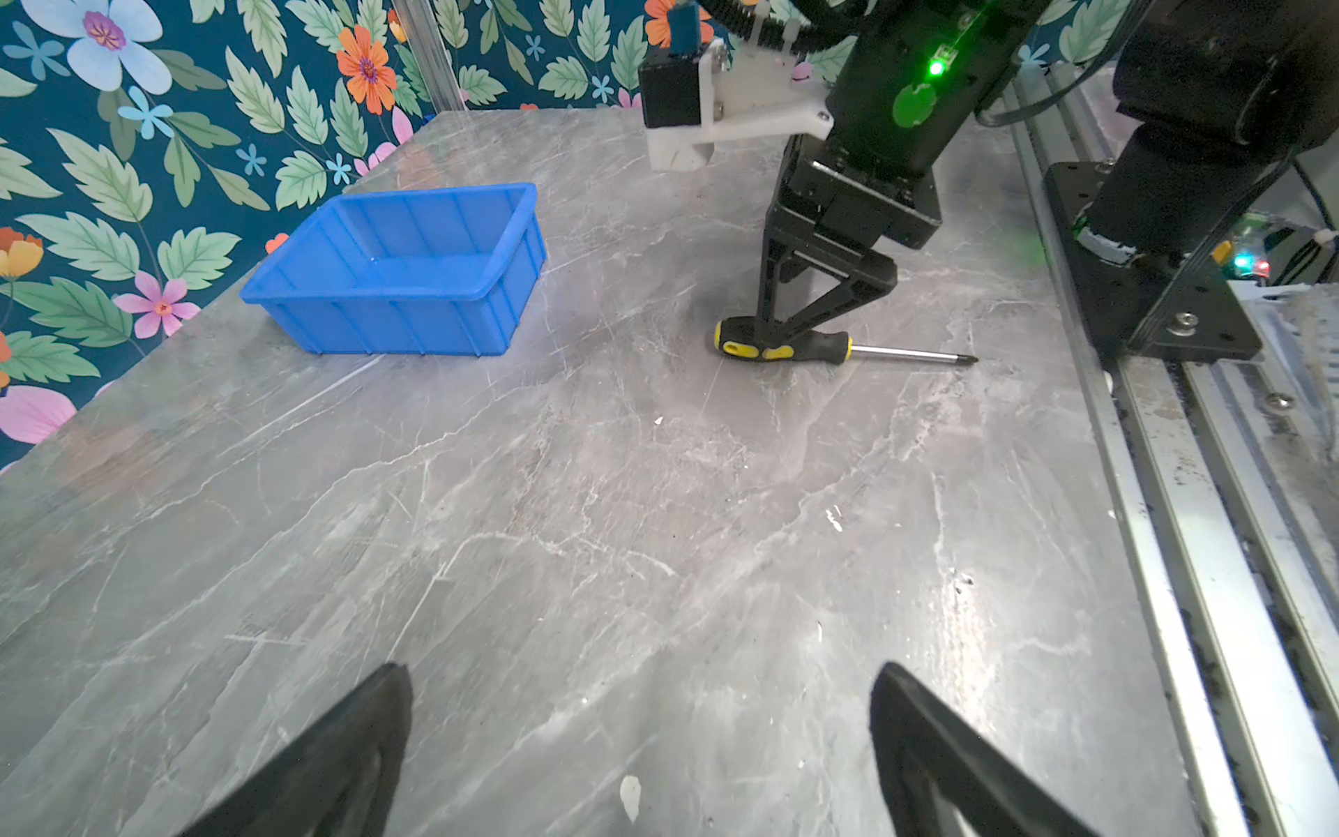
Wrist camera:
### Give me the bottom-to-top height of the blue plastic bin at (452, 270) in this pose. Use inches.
I'd say 2.5 in.

